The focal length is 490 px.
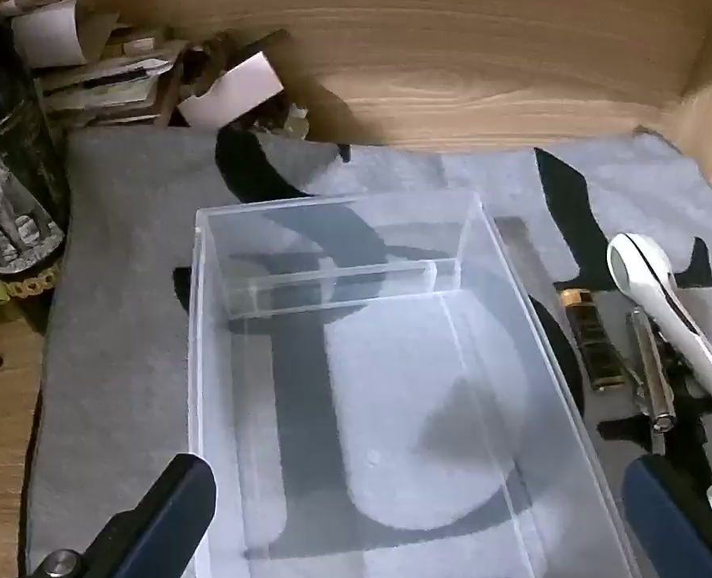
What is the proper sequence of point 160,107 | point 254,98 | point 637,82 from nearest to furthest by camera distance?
point 160,107 → point 254,98 → point 637,82

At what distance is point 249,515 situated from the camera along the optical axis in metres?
0.23

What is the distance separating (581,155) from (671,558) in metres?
0.43

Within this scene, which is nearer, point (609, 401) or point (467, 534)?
point (467, 534)

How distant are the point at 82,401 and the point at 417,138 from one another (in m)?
0.36

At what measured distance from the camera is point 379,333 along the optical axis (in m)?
0.30

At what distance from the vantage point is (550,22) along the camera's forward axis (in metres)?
0.38

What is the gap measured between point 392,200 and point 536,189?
0.17m

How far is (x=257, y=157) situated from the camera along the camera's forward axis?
32.5cm

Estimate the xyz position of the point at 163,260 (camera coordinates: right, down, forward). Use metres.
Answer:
(-0.133, -0.020, 0.322)

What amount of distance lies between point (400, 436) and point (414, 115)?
0.30m

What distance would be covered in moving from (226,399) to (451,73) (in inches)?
13.27

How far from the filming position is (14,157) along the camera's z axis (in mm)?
204

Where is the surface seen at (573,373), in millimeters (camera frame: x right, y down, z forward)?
(135, 53, 283)

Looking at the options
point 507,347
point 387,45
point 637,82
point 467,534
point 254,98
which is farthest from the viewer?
point 637,82

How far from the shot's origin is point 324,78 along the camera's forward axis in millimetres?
400

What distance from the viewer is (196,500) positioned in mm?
89

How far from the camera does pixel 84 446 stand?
0.24 metres

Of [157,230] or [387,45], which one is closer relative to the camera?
[157,230]

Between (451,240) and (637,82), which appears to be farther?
(637,82)

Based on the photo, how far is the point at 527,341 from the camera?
22.1 cm

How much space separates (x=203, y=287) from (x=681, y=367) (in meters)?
0.30

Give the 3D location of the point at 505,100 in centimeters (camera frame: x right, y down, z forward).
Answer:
(14.0, -18.5, 43.7)
